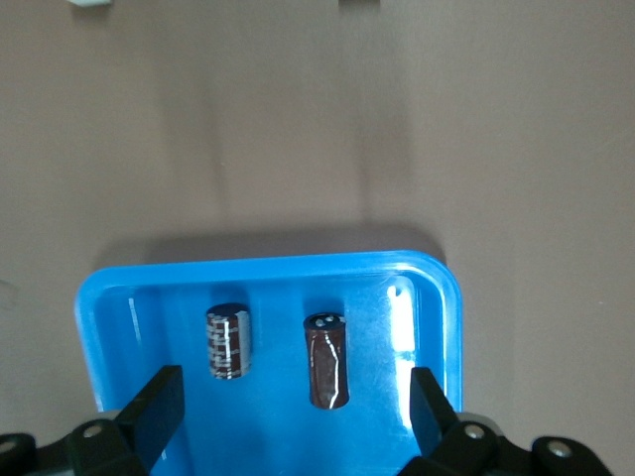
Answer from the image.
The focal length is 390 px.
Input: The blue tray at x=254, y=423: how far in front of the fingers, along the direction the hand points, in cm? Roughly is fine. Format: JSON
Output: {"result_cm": 14}
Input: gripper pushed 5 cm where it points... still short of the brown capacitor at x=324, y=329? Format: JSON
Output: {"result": true}
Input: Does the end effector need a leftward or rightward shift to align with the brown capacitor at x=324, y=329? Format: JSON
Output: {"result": "right"}
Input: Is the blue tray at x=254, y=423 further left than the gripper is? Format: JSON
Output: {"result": true}
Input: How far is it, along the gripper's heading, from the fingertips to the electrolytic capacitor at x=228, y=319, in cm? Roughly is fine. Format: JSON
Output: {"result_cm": 10}
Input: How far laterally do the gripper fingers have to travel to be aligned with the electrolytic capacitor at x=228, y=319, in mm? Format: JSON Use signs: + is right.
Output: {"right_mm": -52}
